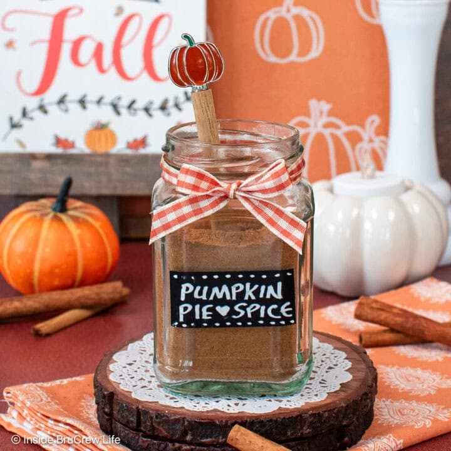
Before I go further, how long is the white ceramic pumpkin at (x=376, y=239) (m)? No need to be exact. approximately 0.09 m
What is the longest dimension of the white paper doily (m)? No need to be exact. approximately 0.12 m
Looking at the picture, what's the actual width of the clear glass jar with spice at (x=233, y=261) (m)? No need to be exact. approximately 0.08 m
So how long's the wood slice round at (x=217, y=425) (m)? No need to be exact. approximately 0.13 m
Distance of the white ceramic pumpkin at (x=376, y=239) from the lens (m)? No need to be exact. approximately 0.83 m
